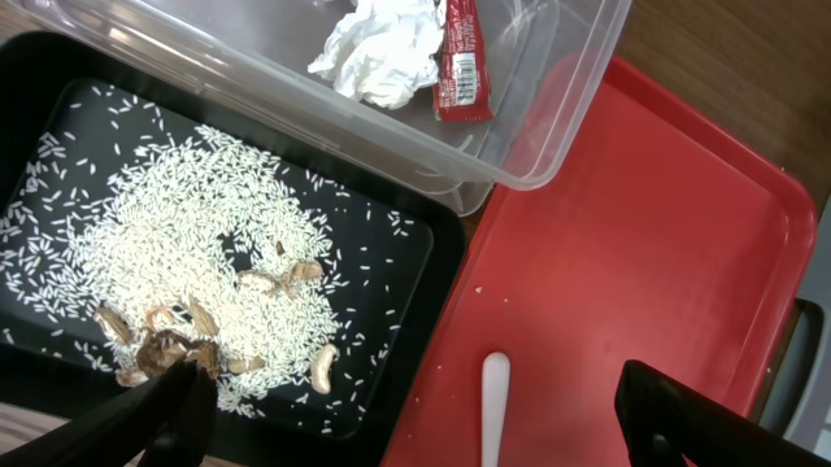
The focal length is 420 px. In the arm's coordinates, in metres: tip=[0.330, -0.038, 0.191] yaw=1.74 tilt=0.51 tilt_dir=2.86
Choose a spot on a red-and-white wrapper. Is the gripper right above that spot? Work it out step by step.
Red-and-white wrapper: pixel (462, 88)
Where the gripper would land: (344, 284)
Gap right in the image ~ 0.074 m
Gap up in the image ~ 0.132 m
Image right, in the arm's axes = (cos(yaw), sin(yaw)) = (cos(1.74), sin(1.74)) = (-0.168, 0.986)
Image up, in the arm's axes = (-sin(yaw), cos(yaw)) = (-0.986, -0.168)
Move = gap right * image right + gap up * image up = 0.074 * (-0.168, 0.986) + 0.132 * (-0.986, -0.168) = (-0.143, 0.051) m
New position = tip + move = (0.330, -0.038) + (-0.143, 0.051) = (0.187, 0.013) m
Length of the move = sqrt((-0.143)**2 + 0.051**2) = 0.152 m
Lined up (within 0.02 m)? 0.152 >= 0.02, so no
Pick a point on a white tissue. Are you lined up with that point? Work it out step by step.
White tissue: pixel (377, 60)
Where the gripper would land: (344, 284)
Gap right in the image ~ 0.016 m
Gap up in the image ~ 0.142 m
Image right, in the arm's axes = (cos(yaw), sin(yaw)) = (cos(1.74), sin(1.74)) = (-0.168, 0.986)
Image up, in the arm's axes = (-sin(yaw), cos(yaw)) = (-0.986, -0.168)
Move = gap right * image right + gap up * image up = 0.016 * (-0.168, 0.986) + 0.142 * (-0.986, -0.168) = (-0.143, -0.008) m
New position = tip + move = (0.330, -0.038) + (-0.143, -0.008) = (0.187, -0.046) m
Length of the move = sqrt((-0.143)**2 + (-0.008)**2) = 0.143 m
Lined up (within 0.02 m)? 0.143 >= 0.02, so no
